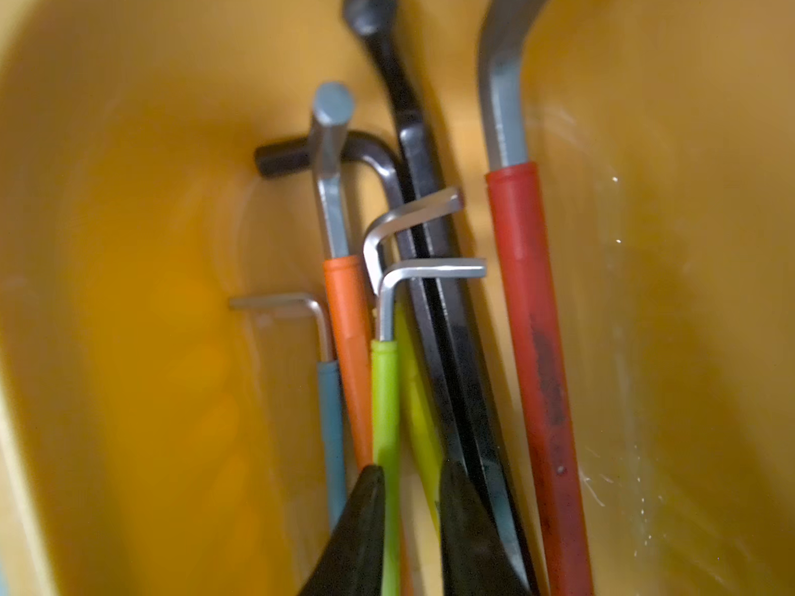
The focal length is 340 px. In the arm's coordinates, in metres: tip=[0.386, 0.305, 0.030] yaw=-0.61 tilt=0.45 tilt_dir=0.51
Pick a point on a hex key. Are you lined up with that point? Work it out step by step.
Hex key: pixel (466, 403)
Where the gripper would land: (404, 482)
Offset right in the picture ≈ 0.018 m
Offset up in the picture ≈ 0.020 m
Picture right, in the arm's axes = (cos(yaw), sin(yaw)) = (cos(-0.61), sin(-0.61)) = (0.820, -0.573)
Picture up, in the arm's axes = (-sin(yaw), cos(yaw)) = (0.573, 0.820)
Move = offset right · picture right + offset up · picture up = 0.018 · (0.820, -0.573) + 0.020 · (0.573, 0.820) = (0.026, 0.006) m
Target = tip + move = (0.386, 0.305) + (0.026, 0.006) = (0.412, 0.311) m
Length of the move = √(0.026² + 0.006²) = 0.027 m
Lined up (within 0.02 m)? 0.027 ≥ 0.02, so no
